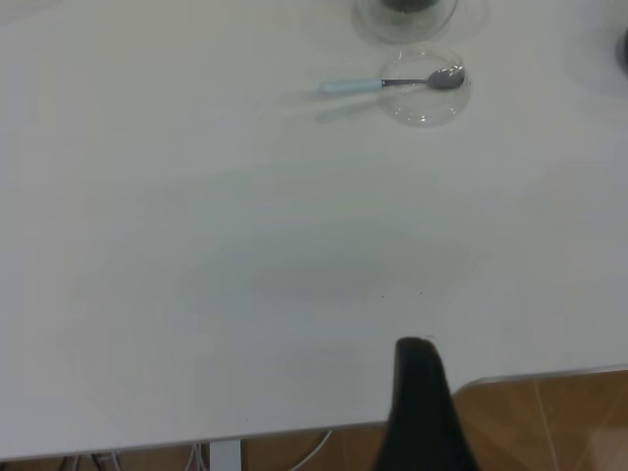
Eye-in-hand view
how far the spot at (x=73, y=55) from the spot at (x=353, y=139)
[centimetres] ~29.5 cm.
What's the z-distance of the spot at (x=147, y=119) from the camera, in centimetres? ~56.7 cm.
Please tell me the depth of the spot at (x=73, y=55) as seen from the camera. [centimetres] ~60.2 cm.
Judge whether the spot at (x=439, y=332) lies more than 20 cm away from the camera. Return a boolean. True
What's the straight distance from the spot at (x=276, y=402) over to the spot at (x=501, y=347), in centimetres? ~17.9 cm.
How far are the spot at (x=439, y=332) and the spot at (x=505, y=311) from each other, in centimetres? ~5.6 cm.
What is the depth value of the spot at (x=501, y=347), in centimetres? ~46.7 cm.
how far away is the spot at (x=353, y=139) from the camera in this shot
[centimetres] ~55.0 cm.
